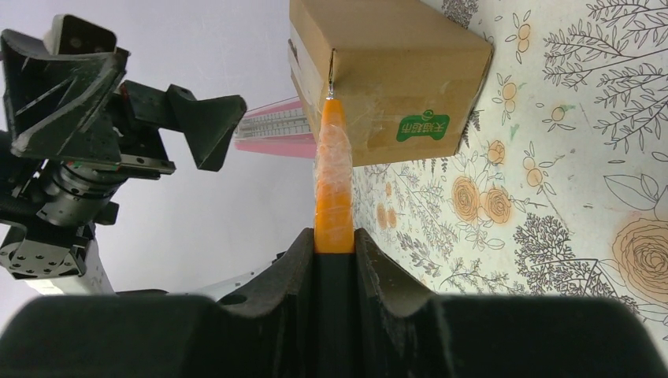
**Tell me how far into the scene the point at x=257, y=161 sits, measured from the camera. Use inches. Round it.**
approx. 32 inches

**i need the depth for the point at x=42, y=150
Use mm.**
approx. 209 millimetres

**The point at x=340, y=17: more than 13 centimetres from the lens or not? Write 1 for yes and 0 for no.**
1

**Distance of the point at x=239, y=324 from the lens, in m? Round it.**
approx. 0.04 metres

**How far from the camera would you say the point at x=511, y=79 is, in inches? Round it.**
approx. 9 inches

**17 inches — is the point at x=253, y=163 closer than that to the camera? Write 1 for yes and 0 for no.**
0

